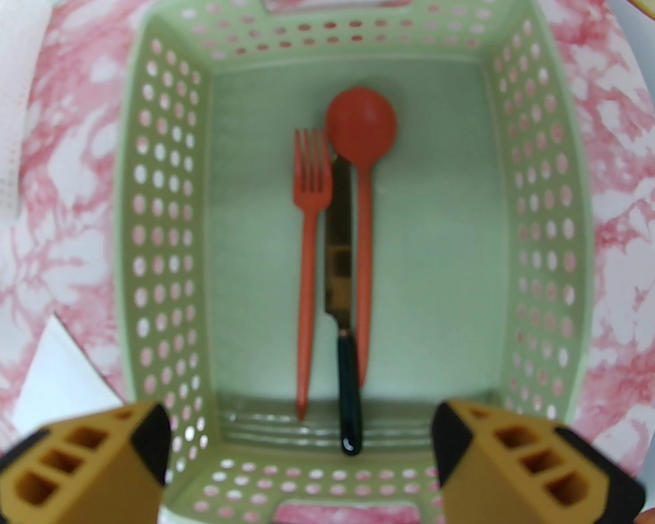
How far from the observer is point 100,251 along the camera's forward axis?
231mm

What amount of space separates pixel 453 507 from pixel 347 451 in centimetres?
14.1

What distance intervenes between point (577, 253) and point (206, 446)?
0.241m

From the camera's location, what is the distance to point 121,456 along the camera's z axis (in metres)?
0.061

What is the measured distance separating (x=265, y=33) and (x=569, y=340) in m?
0.228

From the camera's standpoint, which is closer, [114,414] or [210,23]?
[114,414]

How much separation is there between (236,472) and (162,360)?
0.090 metres

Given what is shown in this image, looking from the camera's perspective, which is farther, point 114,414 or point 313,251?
point 313,251

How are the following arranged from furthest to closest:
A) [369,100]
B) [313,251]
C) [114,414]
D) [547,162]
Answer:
1. [313,251]
2. [369,100]
3. [547,162]
4. [114,414]

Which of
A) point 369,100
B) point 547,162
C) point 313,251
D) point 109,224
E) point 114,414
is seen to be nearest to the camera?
point 114,414

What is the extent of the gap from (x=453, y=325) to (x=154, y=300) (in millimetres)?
170

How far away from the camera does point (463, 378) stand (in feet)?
0.677

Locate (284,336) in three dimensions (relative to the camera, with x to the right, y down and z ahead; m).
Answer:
(-0.026, 0.045, 0.216)

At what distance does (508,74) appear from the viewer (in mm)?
165

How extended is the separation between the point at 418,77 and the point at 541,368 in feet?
0.610

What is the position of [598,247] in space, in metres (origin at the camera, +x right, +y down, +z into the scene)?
(0.195, -0.008, 0.196)

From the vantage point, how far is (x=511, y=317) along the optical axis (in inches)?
7.61

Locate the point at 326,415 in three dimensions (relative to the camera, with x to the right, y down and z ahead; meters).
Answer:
(0.000, 0.098, 0.215)

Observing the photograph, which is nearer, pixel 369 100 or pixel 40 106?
pixel 369 100

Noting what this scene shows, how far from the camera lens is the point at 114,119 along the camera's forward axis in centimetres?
22.6

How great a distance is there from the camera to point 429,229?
0.205 meters

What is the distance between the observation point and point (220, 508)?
156 millimetres

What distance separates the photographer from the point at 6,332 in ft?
0.819
